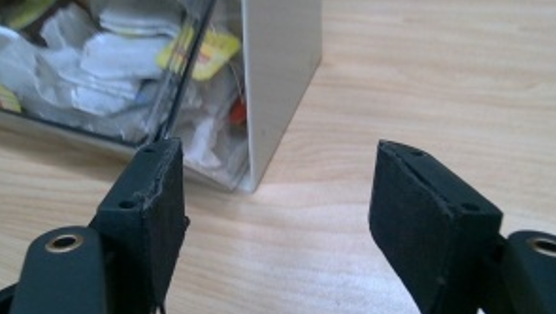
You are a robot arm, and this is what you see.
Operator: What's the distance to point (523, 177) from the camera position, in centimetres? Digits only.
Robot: 21.3
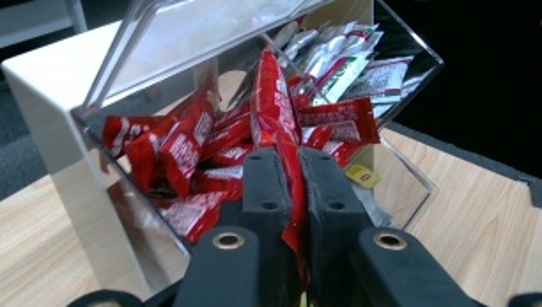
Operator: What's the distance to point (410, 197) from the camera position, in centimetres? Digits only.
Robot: 37.2
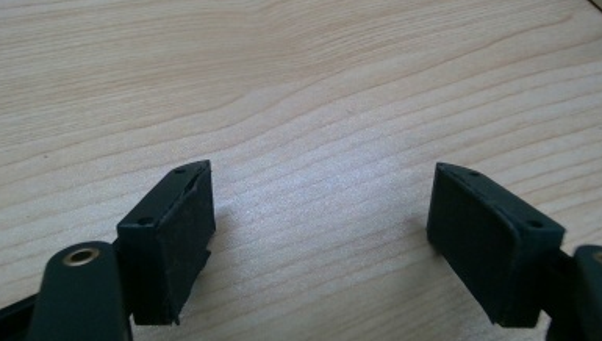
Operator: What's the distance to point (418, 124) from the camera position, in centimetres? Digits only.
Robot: 12.8
